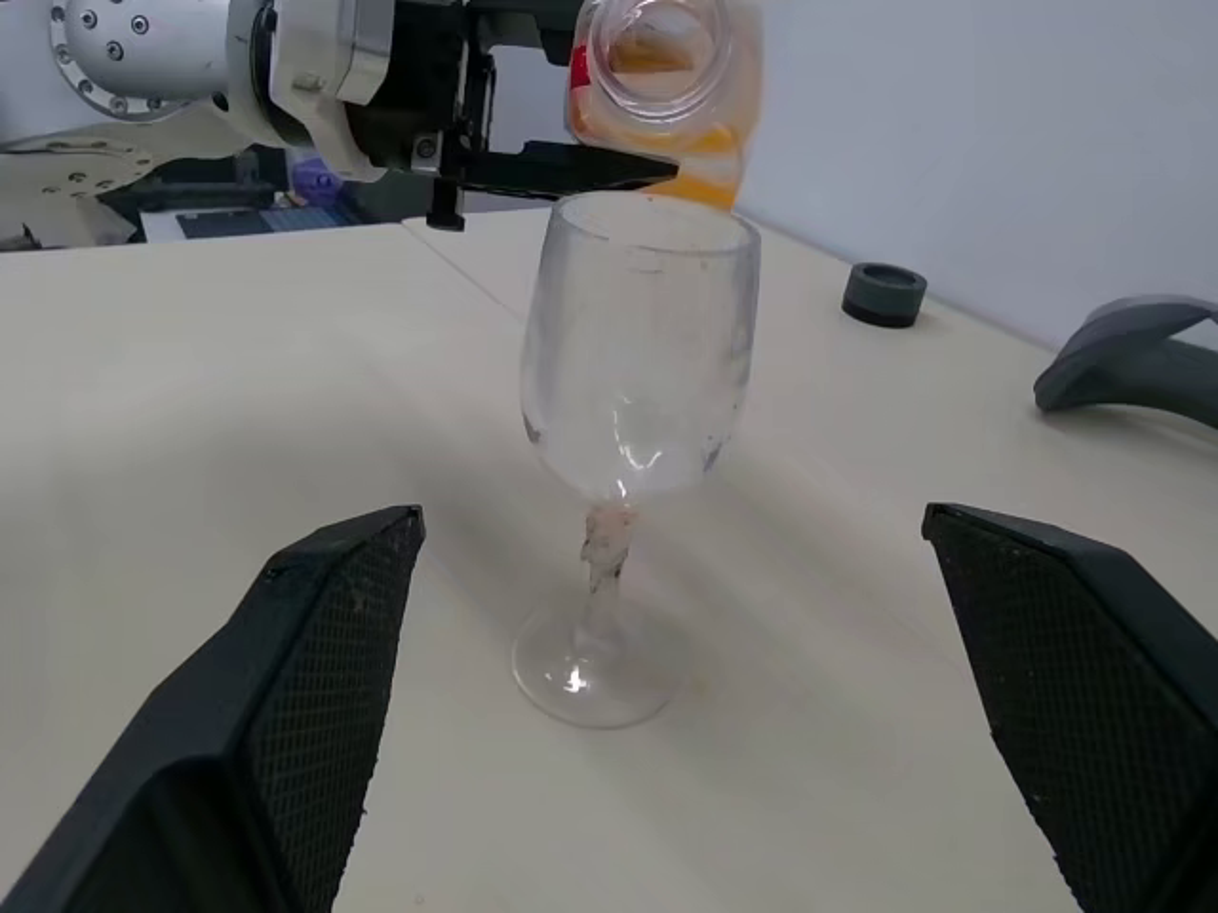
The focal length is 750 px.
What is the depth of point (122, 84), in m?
0.25
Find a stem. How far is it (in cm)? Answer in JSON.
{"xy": [611, 524], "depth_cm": 26.7}
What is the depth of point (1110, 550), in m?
0.08
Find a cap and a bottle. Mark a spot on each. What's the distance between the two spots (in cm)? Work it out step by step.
Cap: pixel (885, 293), depth ≈ 64.4 cm
Bottle: pixel (678, 46), depth ≈ 23.6 cm
Gap across the image ≈ 22.2 cm
Depth gap = 64.4 − 23.6 = 40.8 cm
Distance = √(gap across the image² + depth gap²) = √(22.2² + 40.8²) = 46.4 cm
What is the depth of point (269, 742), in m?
0.06
